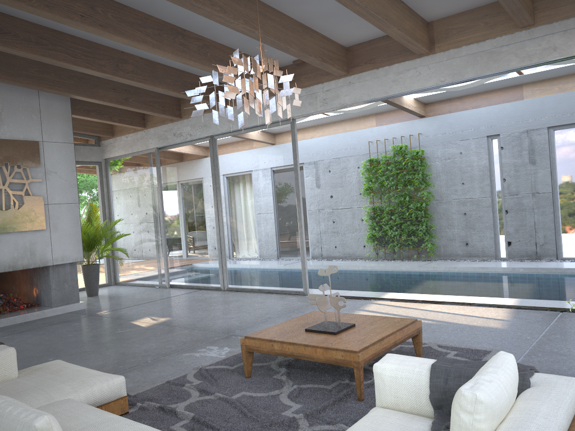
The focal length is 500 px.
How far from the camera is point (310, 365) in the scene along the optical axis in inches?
167

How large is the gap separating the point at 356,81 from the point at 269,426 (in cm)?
496

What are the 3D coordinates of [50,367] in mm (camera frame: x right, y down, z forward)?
(-1772, 1137, 3728)

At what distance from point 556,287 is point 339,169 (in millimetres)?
5986

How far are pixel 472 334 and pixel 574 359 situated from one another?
3.40ft

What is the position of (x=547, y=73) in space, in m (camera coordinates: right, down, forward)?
(4.66, -2.55, 8.91)

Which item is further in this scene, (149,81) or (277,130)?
(277,130)

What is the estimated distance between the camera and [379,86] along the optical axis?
660 cm

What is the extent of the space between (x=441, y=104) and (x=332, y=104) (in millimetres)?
4401

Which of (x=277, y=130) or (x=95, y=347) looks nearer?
(x=95, y=347)

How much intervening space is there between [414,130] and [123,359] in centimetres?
805

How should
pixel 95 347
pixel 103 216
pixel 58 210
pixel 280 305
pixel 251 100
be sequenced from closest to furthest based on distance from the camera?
1. pixel 251 100
2. pixel 95 347
3. pixel 280 305
4. pixel 58 210
5. pixel 103 216

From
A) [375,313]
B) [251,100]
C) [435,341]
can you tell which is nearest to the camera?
[251,100]

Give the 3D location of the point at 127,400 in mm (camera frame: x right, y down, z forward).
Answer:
(-1124, 1297, 3492)

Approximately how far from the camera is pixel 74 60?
6.23 m

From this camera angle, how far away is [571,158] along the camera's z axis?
9073mm

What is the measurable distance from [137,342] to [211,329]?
857mm

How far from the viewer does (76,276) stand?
8.09 meters

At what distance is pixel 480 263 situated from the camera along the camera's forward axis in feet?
31.6

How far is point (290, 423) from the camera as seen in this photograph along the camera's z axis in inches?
122

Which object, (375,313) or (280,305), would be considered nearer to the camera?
(375,313)

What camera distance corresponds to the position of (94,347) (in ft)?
18.0

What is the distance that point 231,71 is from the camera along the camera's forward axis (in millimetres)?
3053
